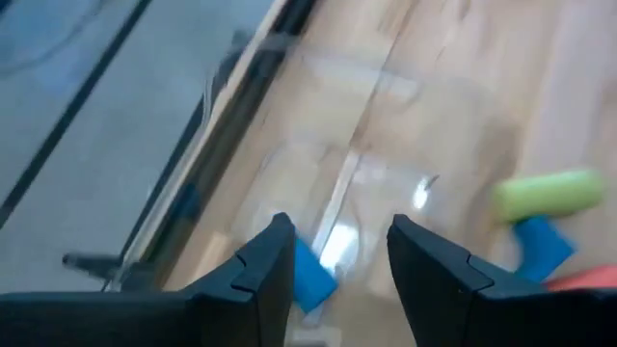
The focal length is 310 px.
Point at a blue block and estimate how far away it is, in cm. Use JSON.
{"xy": [547, 247], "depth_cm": 19.7}
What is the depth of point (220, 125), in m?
0.28
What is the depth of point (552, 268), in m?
0.19
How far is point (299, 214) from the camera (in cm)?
25.8
